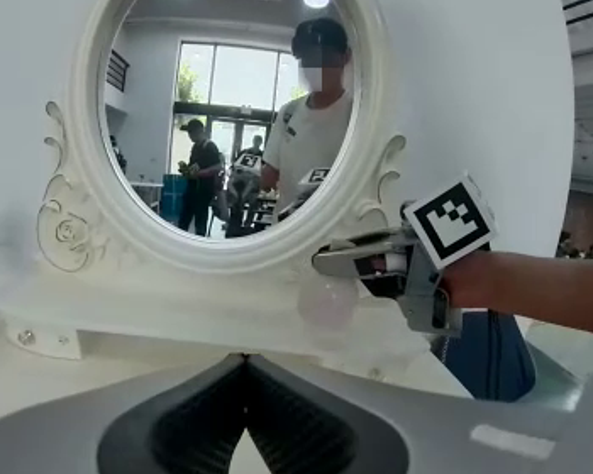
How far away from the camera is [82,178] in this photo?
31.2 cm

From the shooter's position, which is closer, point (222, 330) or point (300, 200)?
point (222, 330)

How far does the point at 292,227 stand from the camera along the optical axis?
416 millimetres

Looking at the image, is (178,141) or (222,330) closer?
(222,330)

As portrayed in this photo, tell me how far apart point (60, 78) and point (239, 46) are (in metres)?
0.31

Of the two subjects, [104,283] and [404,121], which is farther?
[404,121]

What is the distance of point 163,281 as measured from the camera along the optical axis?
392 millimetres

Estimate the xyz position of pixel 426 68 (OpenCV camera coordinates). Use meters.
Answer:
(0.250, -0.304, 0.416)

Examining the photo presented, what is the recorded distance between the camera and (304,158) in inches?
16.60

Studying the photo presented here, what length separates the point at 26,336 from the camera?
23.9 cm

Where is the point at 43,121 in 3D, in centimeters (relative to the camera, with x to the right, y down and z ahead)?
(-40.1, -19.8, 26.8)

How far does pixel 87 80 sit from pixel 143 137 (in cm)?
13.4

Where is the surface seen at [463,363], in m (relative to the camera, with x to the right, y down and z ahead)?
(0.394, 0.282, 0.527)

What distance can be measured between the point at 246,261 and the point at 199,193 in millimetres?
143

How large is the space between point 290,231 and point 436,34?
0.47 meters

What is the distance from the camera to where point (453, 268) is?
0.25 m

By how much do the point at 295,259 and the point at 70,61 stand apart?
50.0cm

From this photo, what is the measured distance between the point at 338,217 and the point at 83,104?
1.475ft

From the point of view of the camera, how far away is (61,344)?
26.3 cm

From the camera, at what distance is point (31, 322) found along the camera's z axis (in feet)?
0.79

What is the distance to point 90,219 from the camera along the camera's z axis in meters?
0.33
